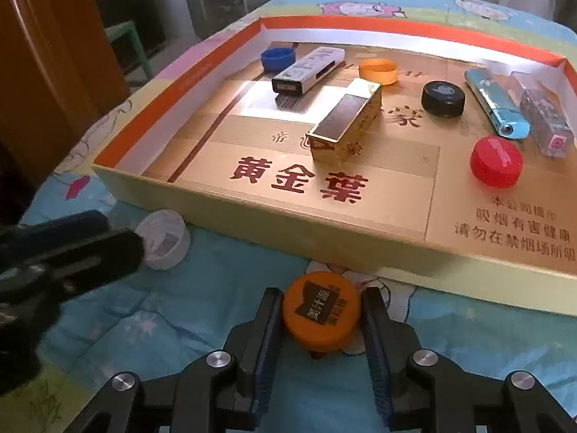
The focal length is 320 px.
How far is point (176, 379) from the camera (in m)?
0.07
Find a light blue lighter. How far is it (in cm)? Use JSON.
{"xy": [496, 104], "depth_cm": 18.3}
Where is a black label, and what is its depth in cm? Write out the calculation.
Position in the image: (322, 312)
Opposite edges: (303, 298), (333, 307)
Size in the image = sqrt((333 - 303)^2 + (307 - 298)^2) = 31 px
Actual size ≈ 1.1 cm
Depth = focal length * actual size / size in the image = 320 * 1.1 / 31 = 11.4 cm
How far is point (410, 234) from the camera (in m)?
0.14
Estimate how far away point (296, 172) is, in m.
0.17
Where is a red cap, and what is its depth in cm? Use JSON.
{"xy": [496, 162], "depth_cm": 15.1}
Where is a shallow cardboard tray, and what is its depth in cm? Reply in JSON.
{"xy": [462, 274], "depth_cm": 10.9}
